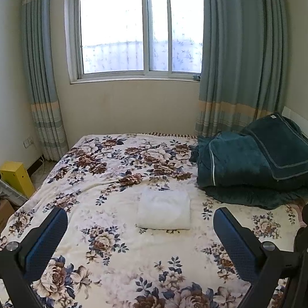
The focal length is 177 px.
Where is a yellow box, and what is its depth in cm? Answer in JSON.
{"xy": [18, 176], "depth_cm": 139.7}
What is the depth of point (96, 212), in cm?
86.6
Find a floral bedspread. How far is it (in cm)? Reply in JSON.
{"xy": [109, 254], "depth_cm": 65.8}
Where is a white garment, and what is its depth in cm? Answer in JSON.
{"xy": [164, 209], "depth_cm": 87.3}
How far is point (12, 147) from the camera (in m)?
1.58
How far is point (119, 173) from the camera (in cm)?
112.4
